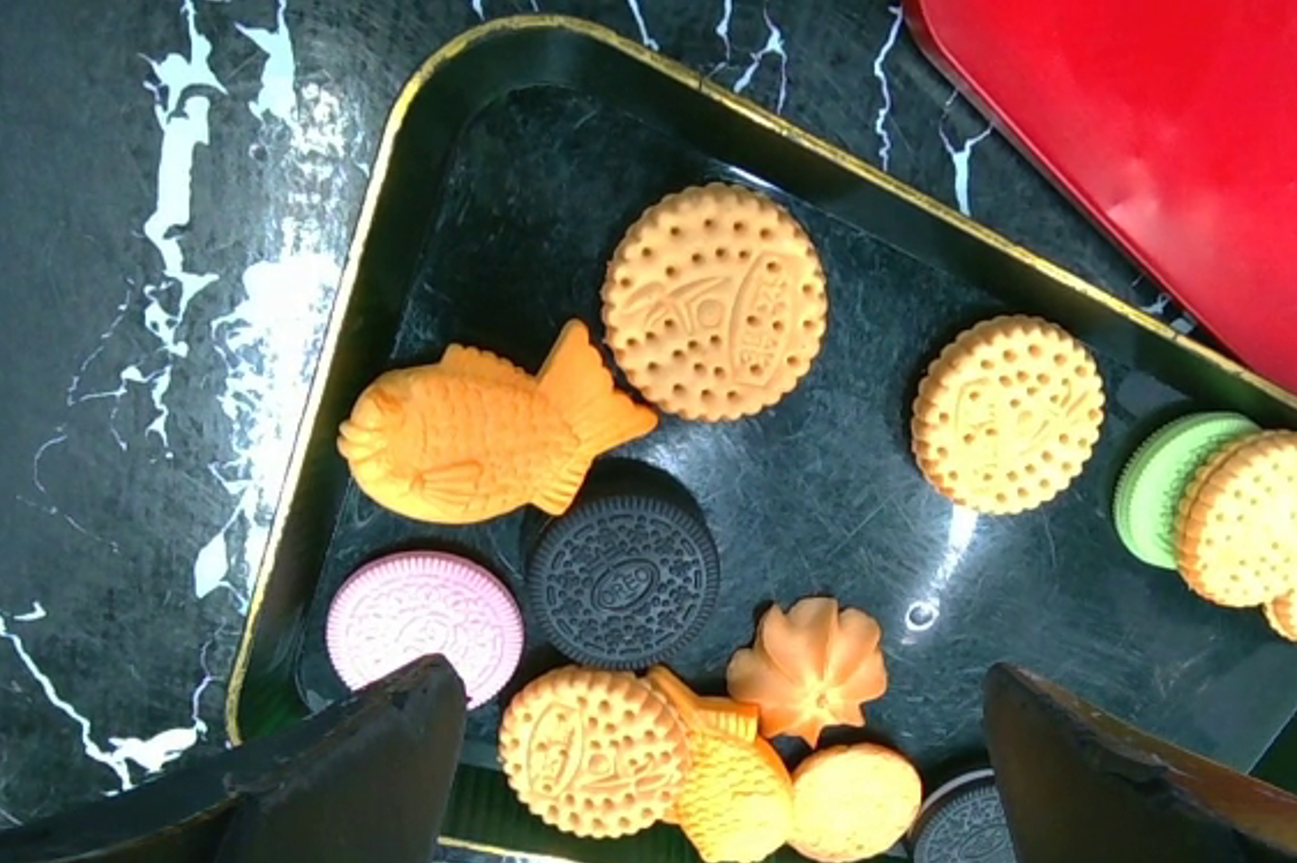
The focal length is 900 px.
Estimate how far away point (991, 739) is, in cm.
14.6
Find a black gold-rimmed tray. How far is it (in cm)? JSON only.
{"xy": [345, 393], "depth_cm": 18.0}
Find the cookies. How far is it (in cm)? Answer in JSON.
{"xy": [714, 298], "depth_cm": 18.7}
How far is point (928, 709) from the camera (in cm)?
26.2
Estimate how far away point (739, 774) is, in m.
0.236
